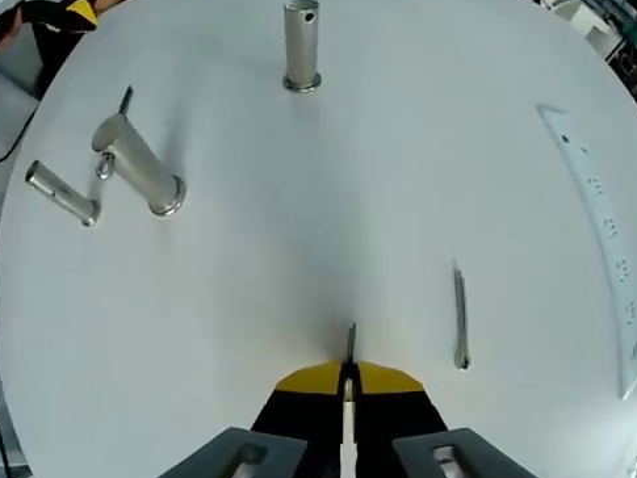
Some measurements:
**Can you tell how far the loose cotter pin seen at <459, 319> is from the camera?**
roughly 5.0 in

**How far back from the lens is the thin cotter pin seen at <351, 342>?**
roughly 4.9 in

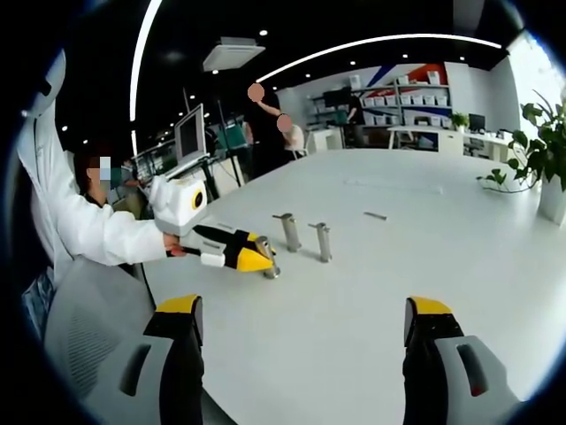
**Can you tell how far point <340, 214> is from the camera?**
roughly 15.5 in

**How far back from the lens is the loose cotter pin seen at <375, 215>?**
roughly 14.1 in

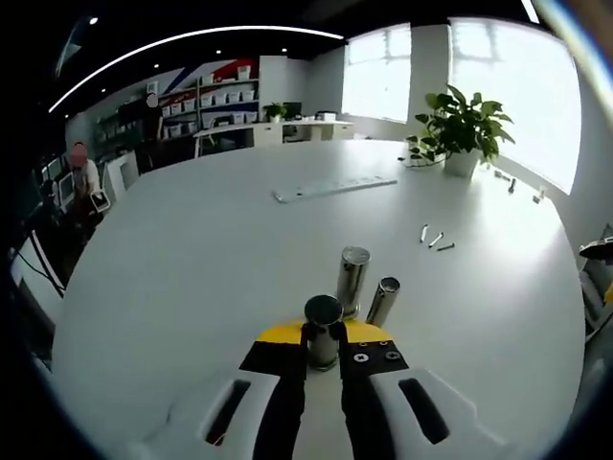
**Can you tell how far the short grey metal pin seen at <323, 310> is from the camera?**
roughly 4.0 in

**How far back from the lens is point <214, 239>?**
roughly 9.7 in

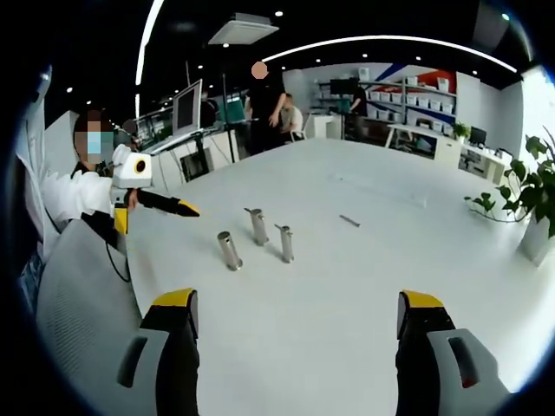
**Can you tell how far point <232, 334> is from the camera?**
roughly 7.0 in

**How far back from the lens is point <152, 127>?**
roughly 138.0 in

